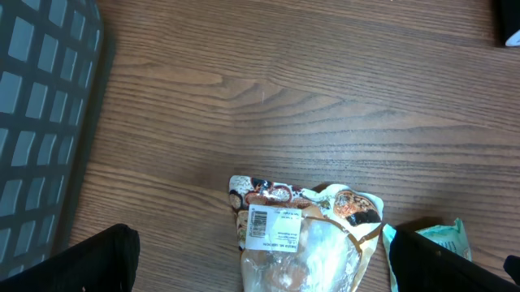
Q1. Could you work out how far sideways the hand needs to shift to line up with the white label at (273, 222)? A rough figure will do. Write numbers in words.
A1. one centimetre to the right

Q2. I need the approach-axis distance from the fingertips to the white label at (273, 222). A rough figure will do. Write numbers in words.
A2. eleven centimetres

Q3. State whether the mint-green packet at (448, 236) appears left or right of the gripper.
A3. right

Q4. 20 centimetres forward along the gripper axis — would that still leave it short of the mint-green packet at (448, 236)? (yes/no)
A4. no

